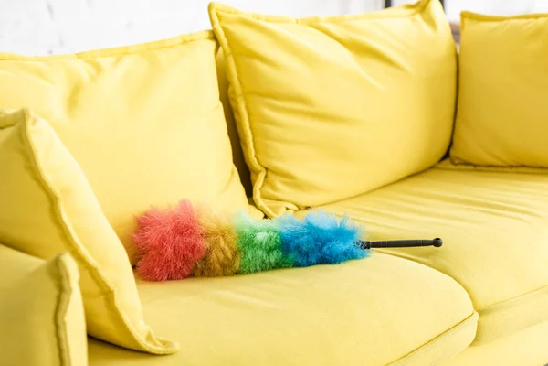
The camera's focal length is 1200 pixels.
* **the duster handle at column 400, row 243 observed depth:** 7.5 feet
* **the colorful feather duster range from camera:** 7.1 feet
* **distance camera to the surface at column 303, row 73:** 8.5 feet
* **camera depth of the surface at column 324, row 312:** 6.5 feet
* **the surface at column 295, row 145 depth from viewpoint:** 8.5 feet
